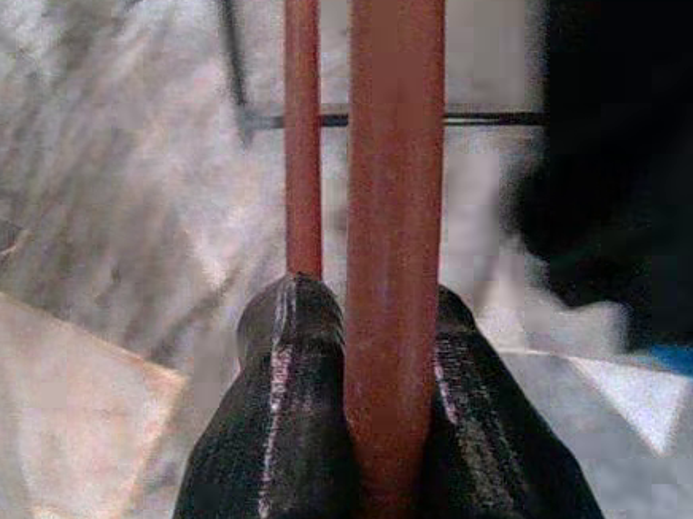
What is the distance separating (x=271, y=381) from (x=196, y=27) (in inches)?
40.41

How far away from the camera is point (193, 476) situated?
59mm

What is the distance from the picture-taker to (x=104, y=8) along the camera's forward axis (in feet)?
3.307

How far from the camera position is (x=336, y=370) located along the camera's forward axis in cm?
6.7

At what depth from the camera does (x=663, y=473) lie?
76.9 centimetres

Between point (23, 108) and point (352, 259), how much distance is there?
3.374ft

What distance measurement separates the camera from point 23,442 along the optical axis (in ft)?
2.529

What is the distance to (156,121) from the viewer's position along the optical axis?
3.056 ft

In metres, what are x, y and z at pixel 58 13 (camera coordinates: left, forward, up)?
(0.460, 1.005, 0.393)

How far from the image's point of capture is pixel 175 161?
35.76 inches

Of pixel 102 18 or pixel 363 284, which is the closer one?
pixel 363 284

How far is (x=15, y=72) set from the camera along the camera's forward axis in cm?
96.4

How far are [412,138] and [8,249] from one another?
3.058ft

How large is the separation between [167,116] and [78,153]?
139mm

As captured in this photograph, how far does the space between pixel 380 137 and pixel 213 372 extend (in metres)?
0.775

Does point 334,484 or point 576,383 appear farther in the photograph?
point 576,383

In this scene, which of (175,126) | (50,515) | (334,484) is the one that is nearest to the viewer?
(334,484)

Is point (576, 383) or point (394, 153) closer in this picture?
point (394, 153)

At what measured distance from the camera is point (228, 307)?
2.722 ft

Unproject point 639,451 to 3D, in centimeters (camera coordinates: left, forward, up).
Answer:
(-34.0, 77.7, -22.4)

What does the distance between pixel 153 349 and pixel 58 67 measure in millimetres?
482

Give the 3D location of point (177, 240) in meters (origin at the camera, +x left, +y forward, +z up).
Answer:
(0.230, 0.864, 0.026)

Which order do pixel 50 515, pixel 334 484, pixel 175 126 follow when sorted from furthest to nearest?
pixel 175 126 > pixel 50 515 > pixel 334 484
